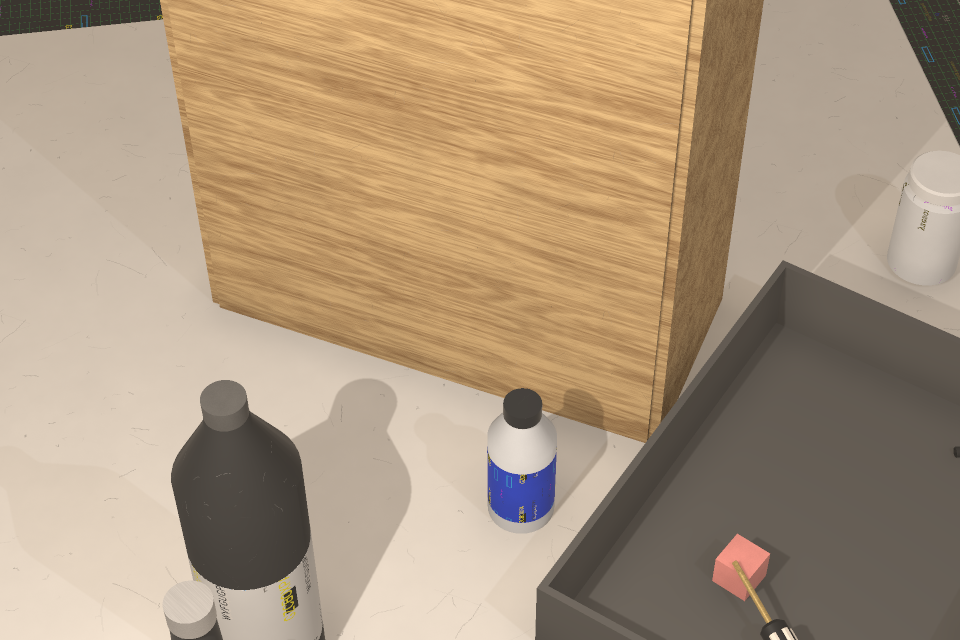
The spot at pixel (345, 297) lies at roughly 1.54 m from the camera.
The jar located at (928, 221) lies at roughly 1.57 m from the camera.
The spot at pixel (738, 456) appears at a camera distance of 1.51 m.
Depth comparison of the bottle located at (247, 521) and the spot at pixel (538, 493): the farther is the spot at pixel (538, 493).
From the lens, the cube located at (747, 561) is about 1.40 m away.
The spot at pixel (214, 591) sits 1.25 m from the camera.
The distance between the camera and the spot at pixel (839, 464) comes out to 1.50 m.
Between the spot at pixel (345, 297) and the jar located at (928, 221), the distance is 0.51 m.
